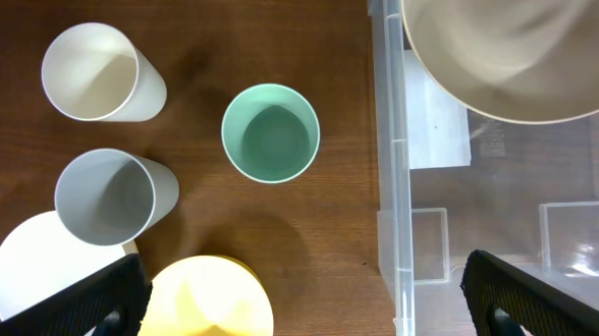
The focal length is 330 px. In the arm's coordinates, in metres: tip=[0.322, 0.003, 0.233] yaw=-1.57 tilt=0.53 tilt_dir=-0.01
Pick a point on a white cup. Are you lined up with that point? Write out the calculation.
White cup: at (103, 85)
Spot straight below the gripper: (306, 203)
Error right in the picture ≈ -0.197 m
Error up in the picture ≈ 0.112 m
Picture right, in the arm's axes = (cos(yaw), sin(yaw)) = (cos(-1.57), sin(-1.57)) = (0.001, -1.000)
Picture up, in the arm's axes = (-sin(yaw), cos(yaw)) = (1.000, 0.001)
Move = error right × picture right + error up × picture up = -0.197 × (0.001, -1.000) + 0.112 × (1.000, 0.001) = (0.112, 0.197) m
Goal = tip + move = (0.322, 0.003) + (0.112, 0.197) = (0.434, 0.200) m
Distance to move = √(0.112² + 0.197²) = 0.227 m
Lined up (within 0.02 m)? 0.227 ≥ 0.02, so no
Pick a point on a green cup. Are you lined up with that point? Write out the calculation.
Green cup: at (271, 126)
Spot straight below the gripper: (306, 203)
Error right in the picture ≈ -0.036 m
Error up in the picture ≈ 0.077 m
Picture right, in the arm's axes = (cos(yaw), sin(yaw)) = (cos(-1.57), sin(-1.57)) = (0.001, -1.000)
Picture up, in the arm's axes = (-sin(yaw), cos(yaw)) = (1.000, 0.001)
Move = error right × picture right + error up × picture up = -0.036 × (0.001, -1.000) + 0.077 × (1.000, 0.001) = (0.077, 0.036) m
Goal = tip + move = (0.322, 0.003) + (0.077, 0.036) = (0.399, 0.039) m
Distance to move = √(0.077² + 0.036²) = 0.085 m
Lined up (within 0.02 m)? 0.085 ≥ 0.02, so no
